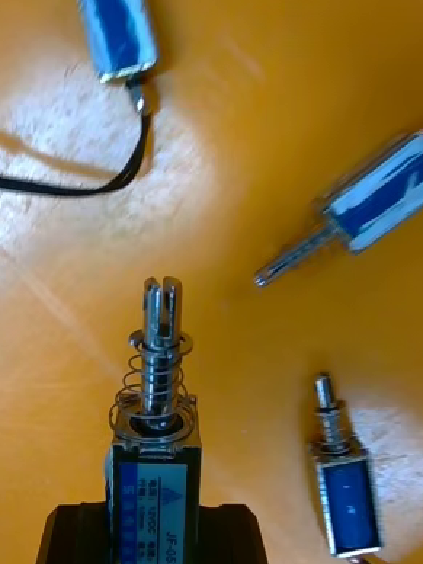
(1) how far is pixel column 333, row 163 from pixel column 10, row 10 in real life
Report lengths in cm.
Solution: Around 9.4 centimetres.
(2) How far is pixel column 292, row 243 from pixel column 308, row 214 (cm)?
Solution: About 1.0 centimetres.
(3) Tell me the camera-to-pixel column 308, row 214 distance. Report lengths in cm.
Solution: That's 15.7 centimetres.
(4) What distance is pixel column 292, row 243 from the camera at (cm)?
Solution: Approximately 15.4 centimetres.
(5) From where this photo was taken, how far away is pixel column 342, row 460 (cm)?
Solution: 16.3 centimetres from the camera.
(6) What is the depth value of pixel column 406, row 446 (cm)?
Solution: Maybe 17.6 centimetres.
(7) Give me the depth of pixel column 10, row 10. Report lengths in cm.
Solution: The camera is 14.1 centimetres from pixel column 10, row 10.
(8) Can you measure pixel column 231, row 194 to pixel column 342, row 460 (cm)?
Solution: It's about 7.9 centimetres.
